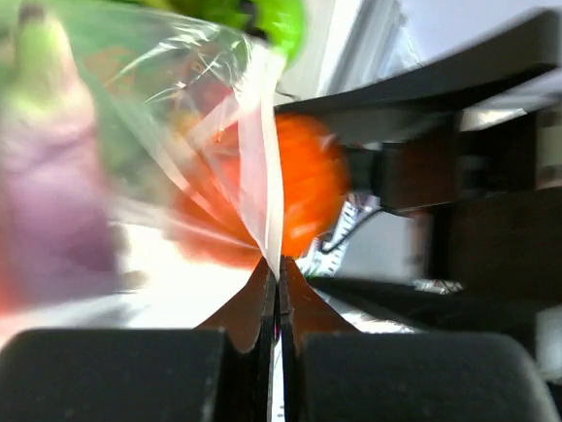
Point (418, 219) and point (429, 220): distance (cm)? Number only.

0.7

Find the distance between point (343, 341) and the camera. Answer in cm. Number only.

3.3

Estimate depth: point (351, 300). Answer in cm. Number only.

15.8

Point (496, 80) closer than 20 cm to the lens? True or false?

true

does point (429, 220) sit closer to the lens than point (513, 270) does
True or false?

false

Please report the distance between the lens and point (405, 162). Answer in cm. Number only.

21.1

